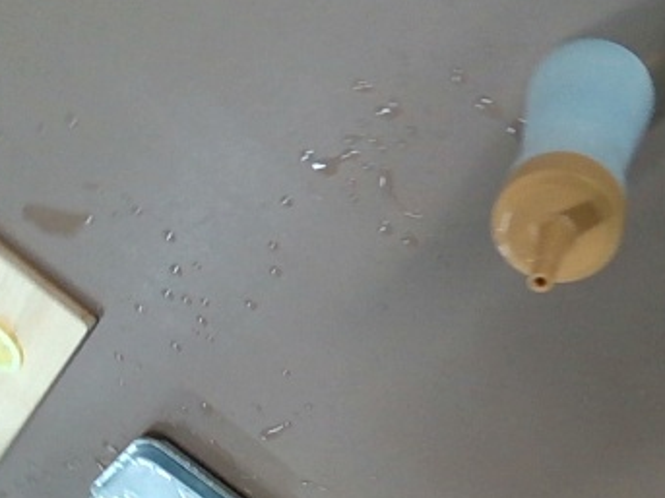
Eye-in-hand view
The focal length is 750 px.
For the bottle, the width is 4.9cm.
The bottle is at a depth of 30.3cm.
